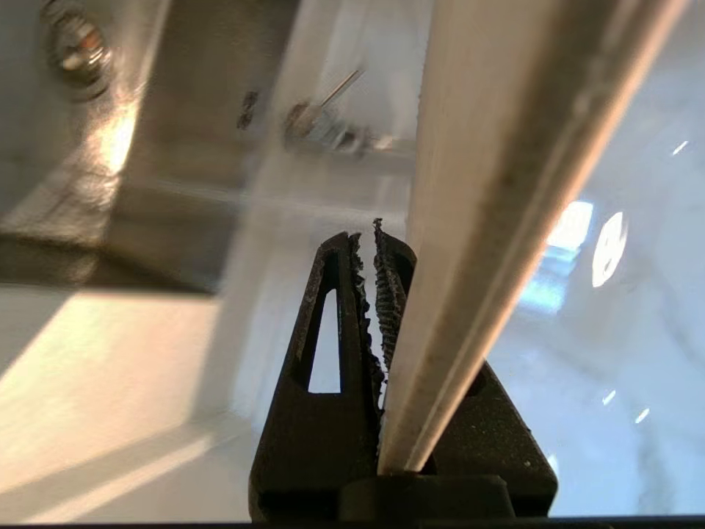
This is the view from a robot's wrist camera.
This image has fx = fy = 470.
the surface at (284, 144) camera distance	0.668 m
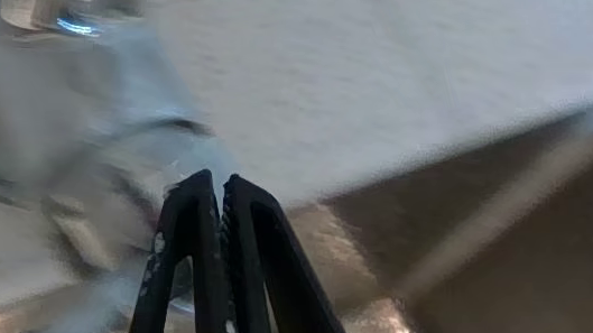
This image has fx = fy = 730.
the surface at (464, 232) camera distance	0.409 m
